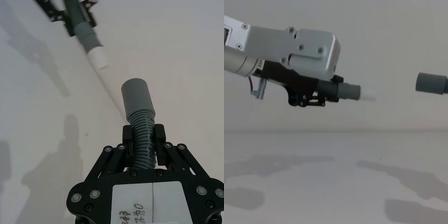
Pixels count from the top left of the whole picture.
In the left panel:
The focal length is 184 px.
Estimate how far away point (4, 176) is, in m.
0.218
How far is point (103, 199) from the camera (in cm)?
10.7
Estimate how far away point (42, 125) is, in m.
0.293
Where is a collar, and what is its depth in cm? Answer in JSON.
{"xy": [135, 95], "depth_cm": 17.5}
